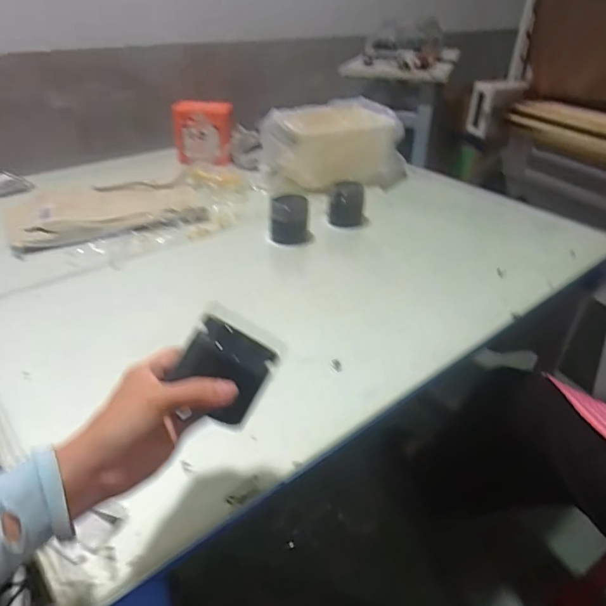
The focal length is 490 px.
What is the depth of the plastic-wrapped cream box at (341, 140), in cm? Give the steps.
Opposite edges: (260, 142), (404, 133)
Physical size ~ 30.5 cm
Size in the image = sqrt((404 - 260)**2 + (142 - 133)**2) = 144 px
Distance = focal length * physical size / size in the image = 490 * 30.5 / 144 = 103.8 cm
